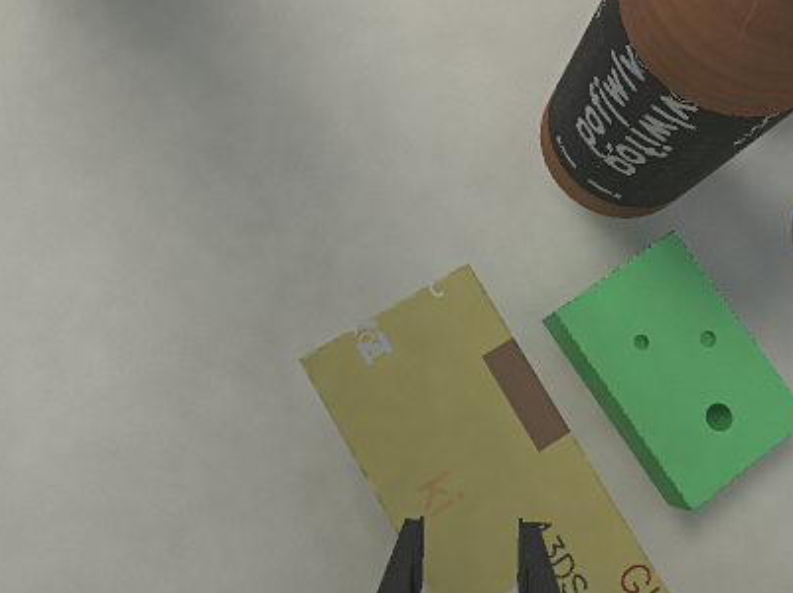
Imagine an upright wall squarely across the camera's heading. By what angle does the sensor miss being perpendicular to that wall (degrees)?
Around 10°.
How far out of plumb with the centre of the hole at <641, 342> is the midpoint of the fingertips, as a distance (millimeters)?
Around 91 mm.
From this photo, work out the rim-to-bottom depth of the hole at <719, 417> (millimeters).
Around 13 mm.
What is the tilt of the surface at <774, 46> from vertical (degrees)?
Around 31°.
